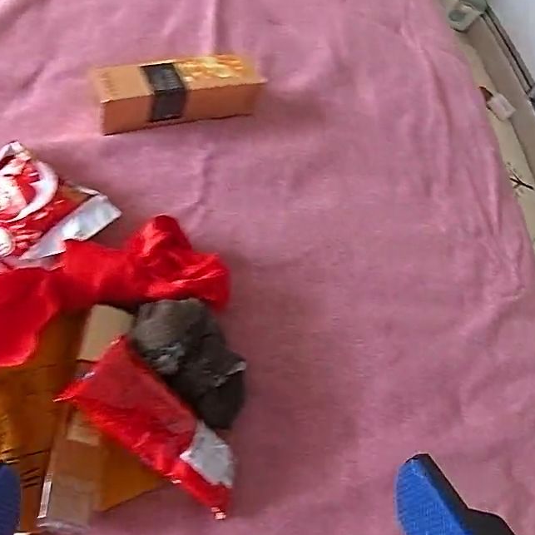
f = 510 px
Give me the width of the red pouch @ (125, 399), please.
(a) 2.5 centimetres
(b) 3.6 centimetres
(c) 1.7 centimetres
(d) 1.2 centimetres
(b)
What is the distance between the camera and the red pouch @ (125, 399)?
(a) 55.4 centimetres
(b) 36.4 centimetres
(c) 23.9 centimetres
(c)
